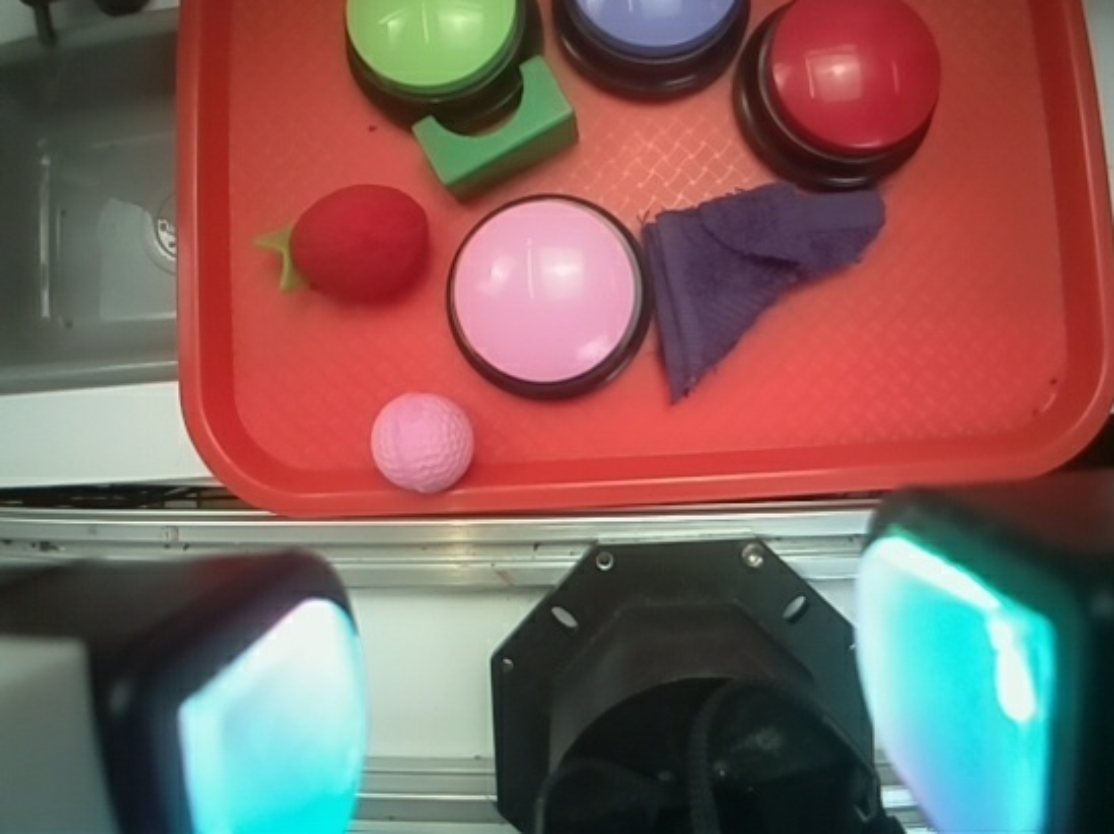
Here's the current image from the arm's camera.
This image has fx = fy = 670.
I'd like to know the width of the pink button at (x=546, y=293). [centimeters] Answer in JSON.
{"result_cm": 7.8}
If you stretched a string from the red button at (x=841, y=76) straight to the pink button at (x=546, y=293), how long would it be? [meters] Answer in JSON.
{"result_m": 0.147}
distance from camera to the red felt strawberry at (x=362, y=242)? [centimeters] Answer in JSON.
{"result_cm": 26.1}
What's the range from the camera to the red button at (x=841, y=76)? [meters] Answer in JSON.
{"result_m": 0.266}
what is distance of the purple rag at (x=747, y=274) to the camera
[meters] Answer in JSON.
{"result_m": 0.277}
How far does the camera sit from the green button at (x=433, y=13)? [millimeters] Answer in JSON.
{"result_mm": 262}
